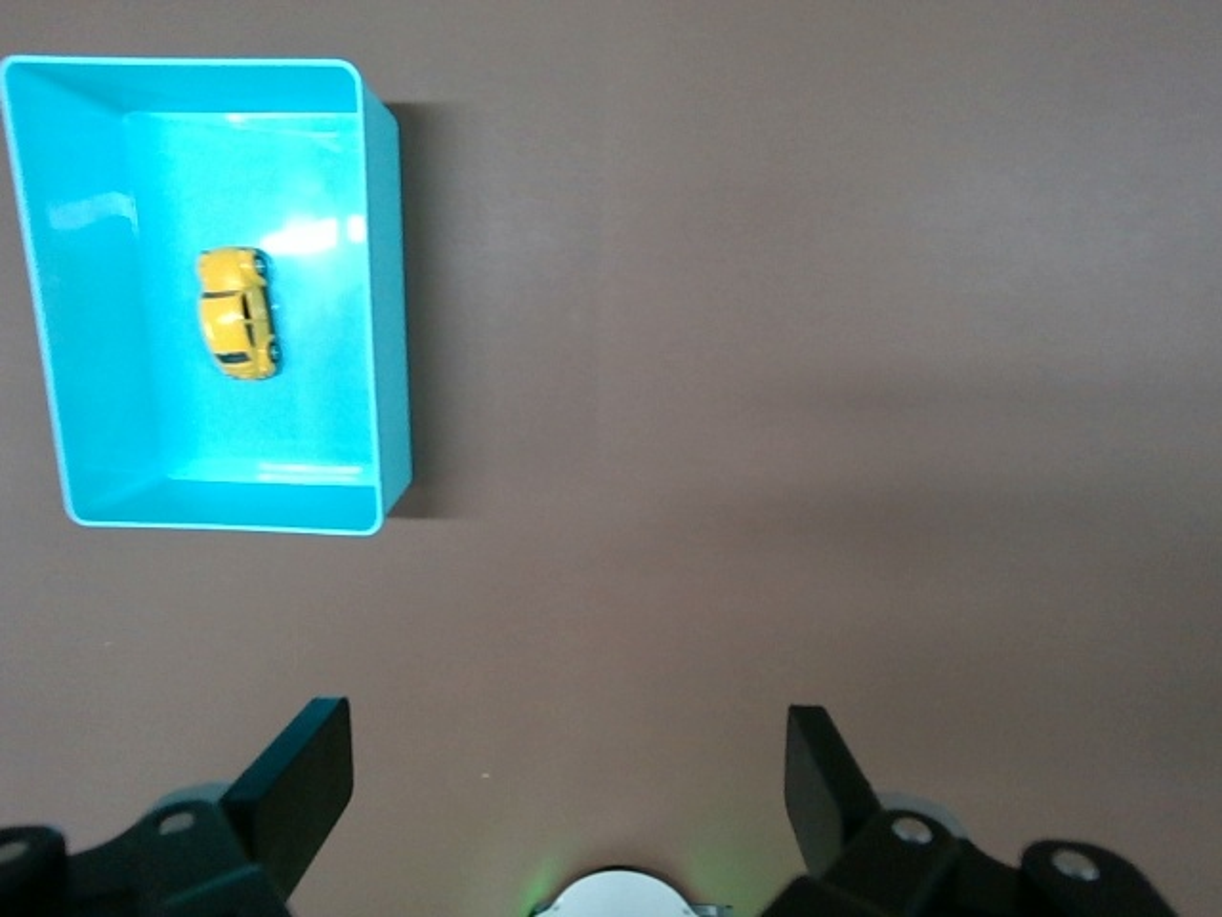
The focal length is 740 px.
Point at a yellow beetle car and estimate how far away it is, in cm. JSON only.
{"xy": [235, 316], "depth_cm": 57.5}
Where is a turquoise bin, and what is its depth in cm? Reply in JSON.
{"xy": [149, 163], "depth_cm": 58.8}
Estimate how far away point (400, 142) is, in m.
0.575
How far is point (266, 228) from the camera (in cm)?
59.7
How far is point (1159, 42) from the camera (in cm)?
53.7
